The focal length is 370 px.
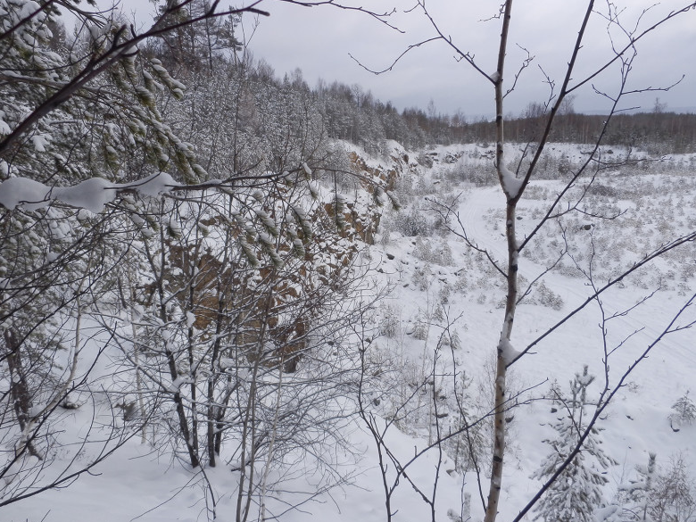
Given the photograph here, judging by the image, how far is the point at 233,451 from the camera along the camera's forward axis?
630 cm

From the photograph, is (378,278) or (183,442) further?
(378,278)

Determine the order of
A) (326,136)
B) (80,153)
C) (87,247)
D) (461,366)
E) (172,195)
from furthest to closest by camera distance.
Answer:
(326,136), (461,366), (80,153), (87,247), (172,195)

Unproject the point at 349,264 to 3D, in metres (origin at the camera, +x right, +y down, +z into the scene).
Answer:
(0.02, 0.06, 6.38)

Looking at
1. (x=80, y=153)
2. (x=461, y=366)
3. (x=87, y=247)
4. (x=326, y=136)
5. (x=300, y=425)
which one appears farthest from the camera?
(x=326, y=136)

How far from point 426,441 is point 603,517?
14.7 feet

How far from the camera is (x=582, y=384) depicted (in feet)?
18.9

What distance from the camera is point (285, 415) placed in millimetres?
4751

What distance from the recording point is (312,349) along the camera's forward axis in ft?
18.5

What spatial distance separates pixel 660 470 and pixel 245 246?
35.9ft

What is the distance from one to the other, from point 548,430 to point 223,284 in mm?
9835

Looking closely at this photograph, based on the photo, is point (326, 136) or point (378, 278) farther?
point (326, 136)

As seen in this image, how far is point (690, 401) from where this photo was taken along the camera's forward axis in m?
9.58

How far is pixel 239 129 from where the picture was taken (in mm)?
7803

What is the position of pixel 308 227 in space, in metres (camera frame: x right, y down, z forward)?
(-0.21, -0.18, 1.95)

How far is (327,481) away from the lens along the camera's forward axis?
209 inches

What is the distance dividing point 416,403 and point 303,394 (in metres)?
8.02

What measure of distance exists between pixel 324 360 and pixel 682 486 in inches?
309

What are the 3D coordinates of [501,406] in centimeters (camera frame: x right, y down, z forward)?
(67, 63, 160)

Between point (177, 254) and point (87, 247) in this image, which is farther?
point (177, 254)

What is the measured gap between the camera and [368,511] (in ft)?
16.7

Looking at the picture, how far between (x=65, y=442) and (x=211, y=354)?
10.2 feet

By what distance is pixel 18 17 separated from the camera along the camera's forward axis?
1778 mm
